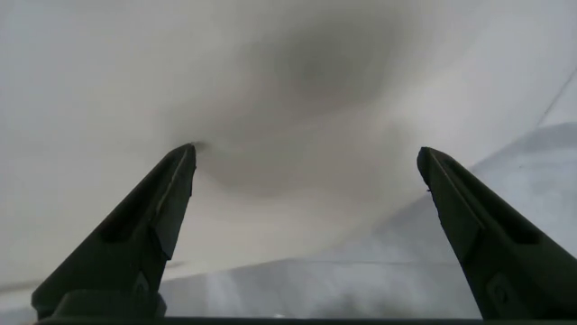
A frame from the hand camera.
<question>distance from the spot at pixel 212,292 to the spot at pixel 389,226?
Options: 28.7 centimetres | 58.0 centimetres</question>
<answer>58.0 centimetres</answer>
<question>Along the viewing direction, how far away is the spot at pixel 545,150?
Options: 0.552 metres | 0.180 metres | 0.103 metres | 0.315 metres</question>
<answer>0.552 metres</answer>
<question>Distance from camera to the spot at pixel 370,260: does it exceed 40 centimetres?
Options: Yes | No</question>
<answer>Yes</answer>
